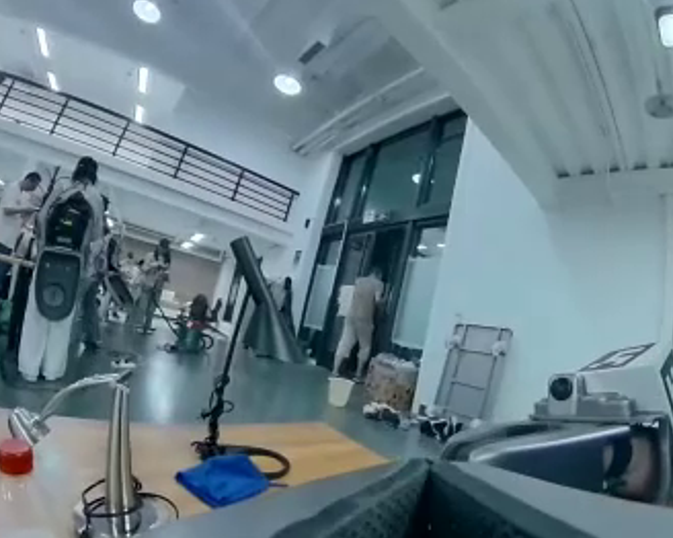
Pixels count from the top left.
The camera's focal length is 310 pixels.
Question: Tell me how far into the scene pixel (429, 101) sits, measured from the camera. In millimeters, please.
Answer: 3897

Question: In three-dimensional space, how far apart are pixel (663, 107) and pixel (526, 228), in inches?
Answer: 70.1

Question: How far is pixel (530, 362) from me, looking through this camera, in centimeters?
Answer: 225.8

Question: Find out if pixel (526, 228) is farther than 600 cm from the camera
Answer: no

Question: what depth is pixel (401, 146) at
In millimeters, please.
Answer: 4799

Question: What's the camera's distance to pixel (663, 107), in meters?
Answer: 0.963

